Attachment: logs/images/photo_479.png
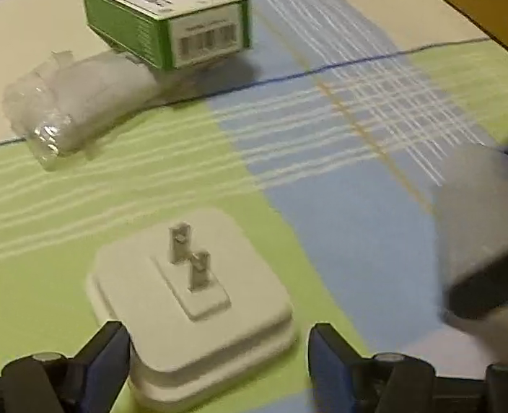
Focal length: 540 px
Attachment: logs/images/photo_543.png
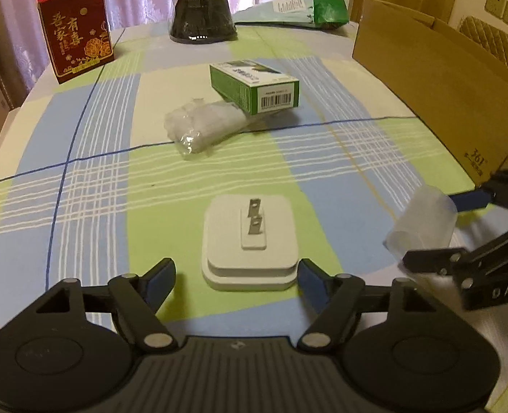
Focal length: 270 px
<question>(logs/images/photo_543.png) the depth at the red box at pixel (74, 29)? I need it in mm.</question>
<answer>268 millimetres, roughly.</answer>
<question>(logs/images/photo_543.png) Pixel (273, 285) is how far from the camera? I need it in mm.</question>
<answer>I'd estimate 162 millimetres.</answer>
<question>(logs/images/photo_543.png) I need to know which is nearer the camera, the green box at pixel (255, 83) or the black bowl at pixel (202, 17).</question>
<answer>It looks like the green box is nearer.</answer>
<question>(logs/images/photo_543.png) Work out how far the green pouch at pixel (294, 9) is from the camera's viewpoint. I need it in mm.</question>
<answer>That's 475 millimetres.</answer>
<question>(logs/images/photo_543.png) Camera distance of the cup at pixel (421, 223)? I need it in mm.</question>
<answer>The camera is 177 millimetres from the cup at pixel (421, 223).</answer>
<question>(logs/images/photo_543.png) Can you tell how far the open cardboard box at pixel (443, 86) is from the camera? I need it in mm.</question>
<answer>Depth: 260 millimetres.</answer>
